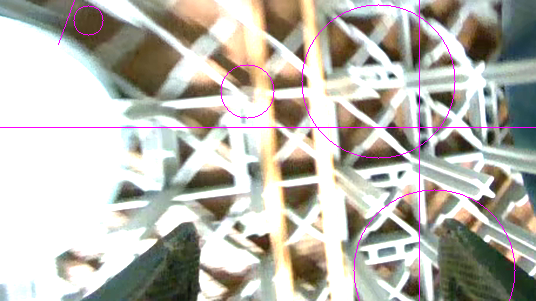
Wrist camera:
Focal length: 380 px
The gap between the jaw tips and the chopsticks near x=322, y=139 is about 14.9 cm.
